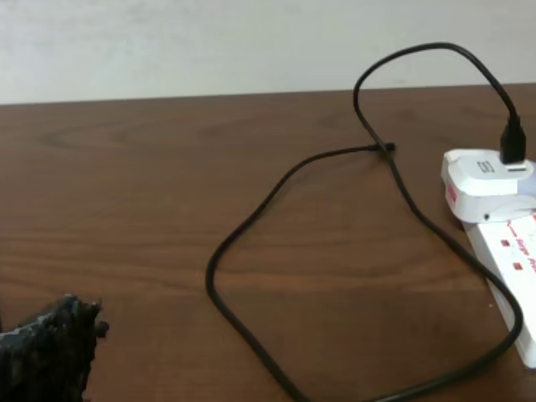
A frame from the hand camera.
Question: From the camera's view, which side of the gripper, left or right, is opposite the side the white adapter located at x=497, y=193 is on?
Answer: Left.

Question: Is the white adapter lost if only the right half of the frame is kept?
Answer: No.

